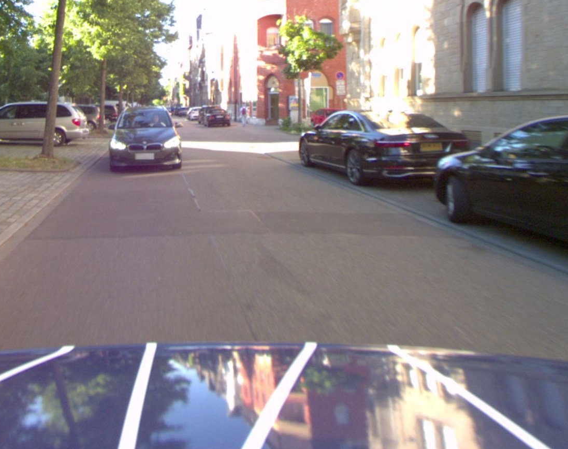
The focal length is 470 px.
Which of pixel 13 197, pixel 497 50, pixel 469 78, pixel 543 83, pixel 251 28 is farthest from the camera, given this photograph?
pixel 251 28

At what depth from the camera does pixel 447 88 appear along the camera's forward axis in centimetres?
1313

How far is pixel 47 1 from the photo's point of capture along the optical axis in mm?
20544

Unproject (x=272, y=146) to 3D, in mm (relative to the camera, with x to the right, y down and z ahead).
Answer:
(-522, -3193, 20066)

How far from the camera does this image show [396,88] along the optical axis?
16346 mm

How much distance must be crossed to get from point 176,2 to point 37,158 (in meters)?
12.4

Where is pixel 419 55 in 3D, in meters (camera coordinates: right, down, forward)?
(4.00, -5.11, 15.11)

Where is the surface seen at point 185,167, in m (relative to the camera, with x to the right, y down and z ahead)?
(-2.70, -1.48, 12.85)

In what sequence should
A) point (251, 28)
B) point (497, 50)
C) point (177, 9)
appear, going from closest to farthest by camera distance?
point (497, 50)
point (177, 9)
point (251, 28)

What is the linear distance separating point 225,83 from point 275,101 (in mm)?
15196

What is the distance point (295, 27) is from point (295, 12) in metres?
5.87

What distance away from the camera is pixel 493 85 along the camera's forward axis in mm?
11557

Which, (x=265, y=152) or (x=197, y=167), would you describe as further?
(x=265, y=152)

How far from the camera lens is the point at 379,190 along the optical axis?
10247 millimetres

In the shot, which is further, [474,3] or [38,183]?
[474,3]

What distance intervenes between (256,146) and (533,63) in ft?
37.5

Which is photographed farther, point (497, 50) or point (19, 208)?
point (497, 50)

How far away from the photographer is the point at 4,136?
15.7 m

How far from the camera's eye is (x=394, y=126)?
9.78 meters

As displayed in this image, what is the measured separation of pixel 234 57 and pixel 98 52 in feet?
88.0

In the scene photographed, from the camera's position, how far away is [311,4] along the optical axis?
3303cm

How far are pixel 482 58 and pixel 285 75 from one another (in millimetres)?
23164

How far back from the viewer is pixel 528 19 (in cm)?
1031
